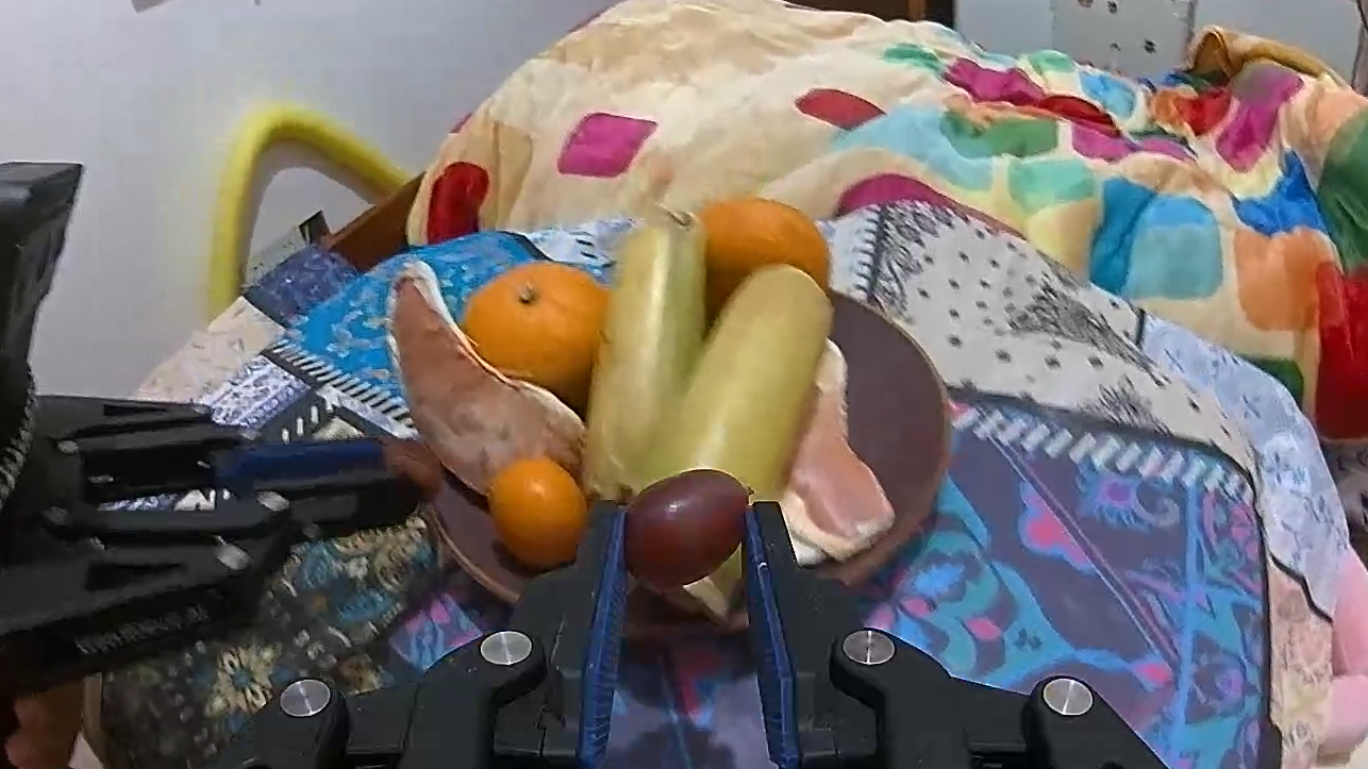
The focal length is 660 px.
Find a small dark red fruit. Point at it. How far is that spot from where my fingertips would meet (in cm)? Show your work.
Where the fingertips would meet: pixel (681, 547), depth ≈ 12.9 cm
Small dark red fruit: pixel (686, 521), depth ≈ 11.5 cm
Forward = object depth − fingertip depth = 11.5 − 12.9 = -1.4 cm
Right of the fingertips ≈ 0.1 cm
Down from the fingertips ≈ -0.9 cm
Total distance = √(forward² + right² + down²) = √((-1.4)² + 0.1² + (-0.9)²) = 1.7 cm
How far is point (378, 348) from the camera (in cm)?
33.9
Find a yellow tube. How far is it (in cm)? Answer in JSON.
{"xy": [302, 128], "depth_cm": 112.5}
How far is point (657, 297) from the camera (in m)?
0.220
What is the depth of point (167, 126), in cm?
88.7
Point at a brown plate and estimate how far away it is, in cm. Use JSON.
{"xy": [899, 411], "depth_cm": 23.0}
